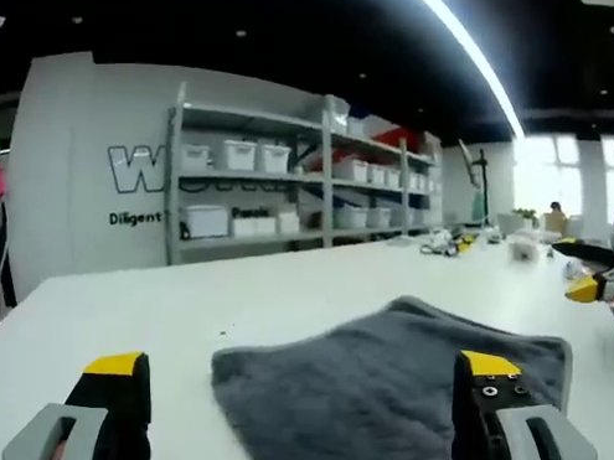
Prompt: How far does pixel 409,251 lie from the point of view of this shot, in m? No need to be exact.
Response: 1.15 meters

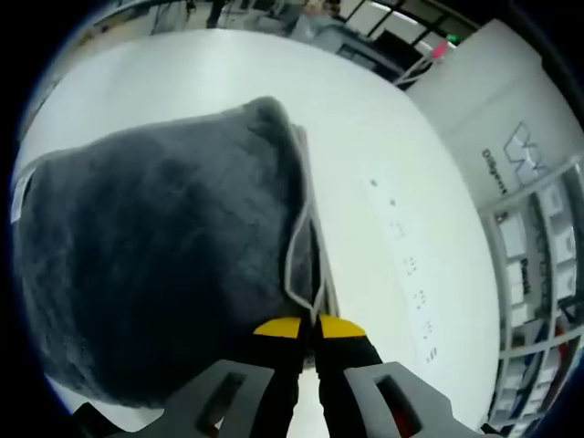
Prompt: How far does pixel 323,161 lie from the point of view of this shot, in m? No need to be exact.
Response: 0.18 meters

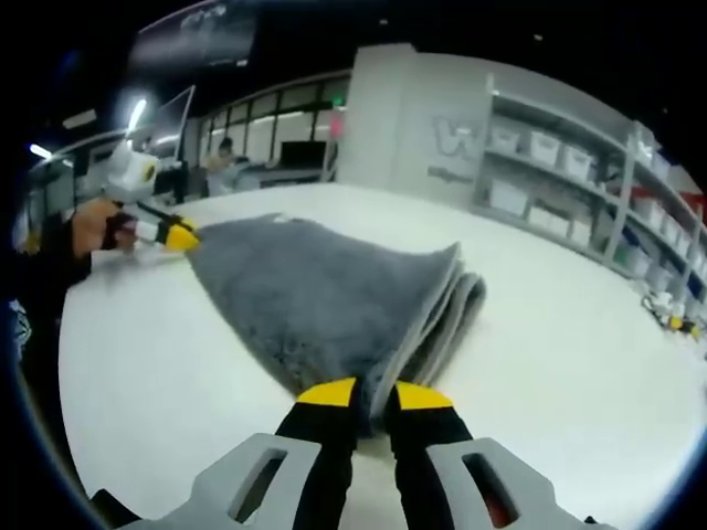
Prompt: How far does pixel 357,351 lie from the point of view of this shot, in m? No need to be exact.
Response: 0.12 meters

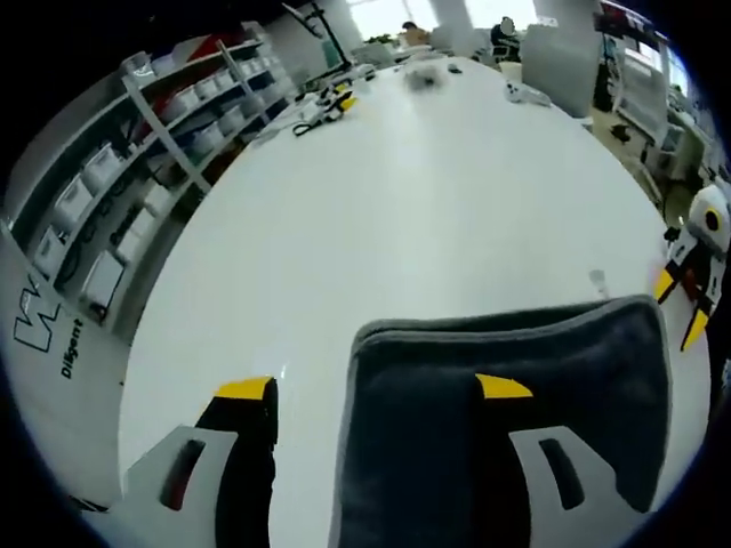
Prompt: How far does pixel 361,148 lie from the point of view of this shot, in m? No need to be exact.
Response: 0.47 meters

